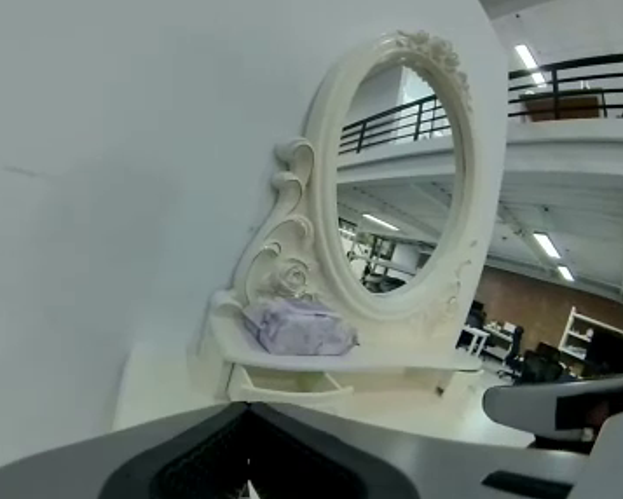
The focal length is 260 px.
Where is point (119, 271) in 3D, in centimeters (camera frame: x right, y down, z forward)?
(-30.1, 3.0, 34.4)

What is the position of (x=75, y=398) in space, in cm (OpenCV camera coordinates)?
(-41.8, 27.3, 31.0)

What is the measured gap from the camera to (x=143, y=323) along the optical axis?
1.222 ft

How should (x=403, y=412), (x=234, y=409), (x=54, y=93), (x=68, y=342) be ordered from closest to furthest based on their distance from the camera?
(x=234, y=409) < (x=54, y=93) < (x=68, y=342) < (x=403, y=412)

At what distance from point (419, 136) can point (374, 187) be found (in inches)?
45.33

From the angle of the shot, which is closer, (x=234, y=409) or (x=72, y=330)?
(x=234, y=409)

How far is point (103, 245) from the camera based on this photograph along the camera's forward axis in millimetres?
327

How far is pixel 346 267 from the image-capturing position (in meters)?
0.510

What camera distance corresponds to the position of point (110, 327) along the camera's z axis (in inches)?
13.47

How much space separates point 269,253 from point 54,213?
355 millimetres

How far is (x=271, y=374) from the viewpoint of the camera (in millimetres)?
358

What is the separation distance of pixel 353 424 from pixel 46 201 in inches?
18.56

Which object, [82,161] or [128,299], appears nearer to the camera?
[82,161]

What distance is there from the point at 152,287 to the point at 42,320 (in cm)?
20.4

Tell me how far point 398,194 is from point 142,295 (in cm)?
482.5

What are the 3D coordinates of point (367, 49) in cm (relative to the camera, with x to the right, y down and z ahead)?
(12.7, -39.5, 47.8)

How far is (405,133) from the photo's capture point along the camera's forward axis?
4.529 meters

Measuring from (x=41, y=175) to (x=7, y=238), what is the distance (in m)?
0.116

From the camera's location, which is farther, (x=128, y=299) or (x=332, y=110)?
(x=332, y=110)

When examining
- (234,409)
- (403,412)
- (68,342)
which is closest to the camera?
(234,409)

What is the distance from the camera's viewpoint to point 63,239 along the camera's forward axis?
11.45 inches

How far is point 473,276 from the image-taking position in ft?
2.598

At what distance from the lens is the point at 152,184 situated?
358mm
